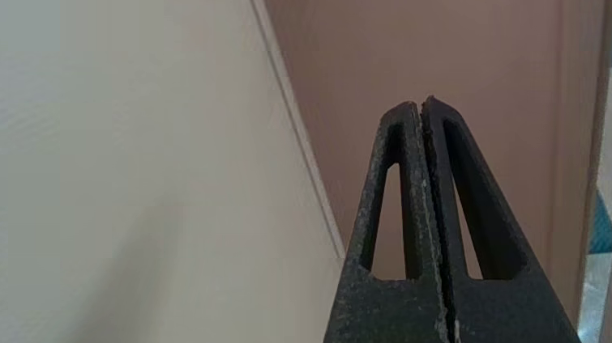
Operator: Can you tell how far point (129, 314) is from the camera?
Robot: 8.7 in.
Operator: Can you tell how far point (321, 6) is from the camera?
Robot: 21.0 in.
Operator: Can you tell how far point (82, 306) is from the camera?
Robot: 7.8 in.
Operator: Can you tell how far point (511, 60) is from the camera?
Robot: 21.5 in.
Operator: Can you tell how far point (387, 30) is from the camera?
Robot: 21.3 in.
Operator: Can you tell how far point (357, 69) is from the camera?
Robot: 22.5 in.
